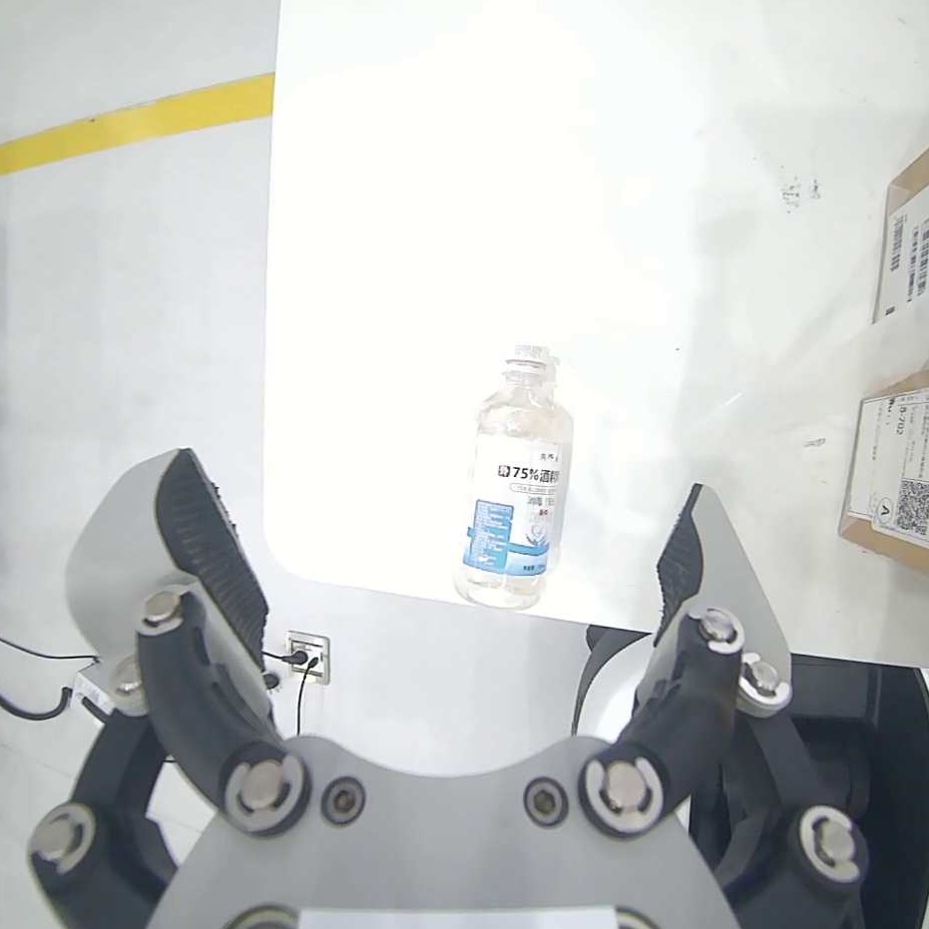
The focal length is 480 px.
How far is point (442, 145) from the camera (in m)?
0.366
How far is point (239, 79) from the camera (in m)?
1.073
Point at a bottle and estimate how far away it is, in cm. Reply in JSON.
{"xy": [513, 525], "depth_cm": 31.3}
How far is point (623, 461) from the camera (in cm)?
35.0
